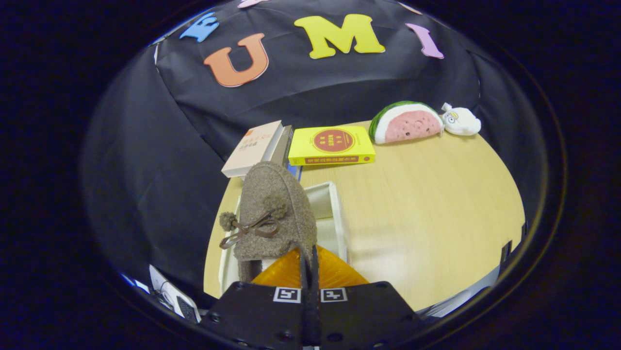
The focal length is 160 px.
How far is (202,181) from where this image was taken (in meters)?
0.755

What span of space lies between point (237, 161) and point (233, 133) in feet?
1.469

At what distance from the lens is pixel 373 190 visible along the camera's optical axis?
39.1 cm

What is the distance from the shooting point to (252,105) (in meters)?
0.661

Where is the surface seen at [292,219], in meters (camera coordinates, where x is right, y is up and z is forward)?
(-0.021, -0.045, 0.140)

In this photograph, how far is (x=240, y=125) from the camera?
0.737m

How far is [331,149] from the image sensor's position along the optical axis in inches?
18.19

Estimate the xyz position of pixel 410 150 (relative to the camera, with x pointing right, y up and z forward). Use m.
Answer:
(0.333, 0.109, 0.465)

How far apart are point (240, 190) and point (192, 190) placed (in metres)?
0.472

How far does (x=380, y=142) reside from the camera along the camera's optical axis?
19.59 inches

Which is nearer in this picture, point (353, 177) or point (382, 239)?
point (382, 239)

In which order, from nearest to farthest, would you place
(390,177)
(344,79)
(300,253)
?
1. (300,253)
2. (390,177)
3. (344,79)

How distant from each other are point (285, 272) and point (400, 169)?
1.455ft

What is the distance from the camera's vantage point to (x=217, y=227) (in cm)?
42.7

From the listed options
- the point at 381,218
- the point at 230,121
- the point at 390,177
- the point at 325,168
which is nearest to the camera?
the point at 381,218

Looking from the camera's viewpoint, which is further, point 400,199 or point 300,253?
point 400,199

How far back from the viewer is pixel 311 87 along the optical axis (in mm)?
605

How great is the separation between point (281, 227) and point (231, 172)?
1.297 ft

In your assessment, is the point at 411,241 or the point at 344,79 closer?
the point at 411,241

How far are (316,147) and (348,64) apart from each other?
49.9 centimetres

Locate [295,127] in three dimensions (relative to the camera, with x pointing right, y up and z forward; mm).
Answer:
(-103, 300, 766)

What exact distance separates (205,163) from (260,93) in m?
0.569

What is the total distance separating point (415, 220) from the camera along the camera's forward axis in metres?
0.297
